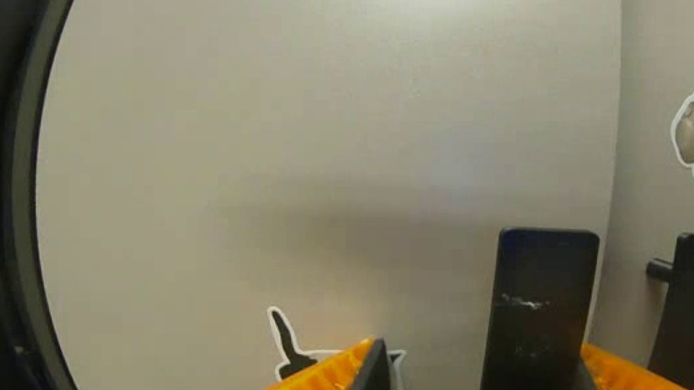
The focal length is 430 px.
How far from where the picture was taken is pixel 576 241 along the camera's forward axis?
10.6cm

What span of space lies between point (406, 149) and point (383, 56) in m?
0.039

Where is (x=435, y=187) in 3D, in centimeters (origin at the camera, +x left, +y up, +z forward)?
(-3.1, 0.3, 14.6)

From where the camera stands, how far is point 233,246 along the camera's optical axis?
15.7 cm

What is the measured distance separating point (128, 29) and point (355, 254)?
0.147 metres

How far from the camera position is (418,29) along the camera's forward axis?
143 mm

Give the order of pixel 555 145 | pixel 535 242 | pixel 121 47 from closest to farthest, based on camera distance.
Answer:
pixel 535 242 < pixel 555 145 < pixel 121 47

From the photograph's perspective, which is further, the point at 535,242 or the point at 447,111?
the point at 447,111

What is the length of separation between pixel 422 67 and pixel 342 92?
3.0 cm

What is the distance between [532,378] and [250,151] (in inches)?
5.06

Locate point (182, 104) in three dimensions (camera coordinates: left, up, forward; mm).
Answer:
(67, 38, 157)

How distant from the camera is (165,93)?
15.8 cm

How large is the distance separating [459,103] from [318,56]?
5.5 cm

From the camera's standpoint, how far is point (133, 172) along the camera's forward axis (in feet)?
0.531

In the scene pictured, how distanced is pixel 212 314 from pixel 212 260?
0.084 feet

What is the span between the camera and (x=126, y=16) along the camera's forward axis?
0.160 metres

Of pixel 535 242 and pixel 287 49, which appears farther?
pixel 287 49

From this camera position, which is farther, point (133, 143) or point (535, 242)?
point (133, 143)

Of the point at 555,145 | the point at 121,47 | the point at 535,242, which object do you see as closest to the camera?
the point at 535,242

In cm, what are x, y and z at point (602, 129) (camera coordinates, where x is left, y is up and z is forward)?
(-9.5, 2.7, 13.6)

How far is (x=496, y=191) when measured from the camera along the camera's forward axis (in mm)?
143

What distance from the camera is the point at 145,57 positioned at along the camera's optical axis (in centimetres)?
15.9

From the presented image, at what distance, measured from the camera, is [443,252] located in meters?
0.147
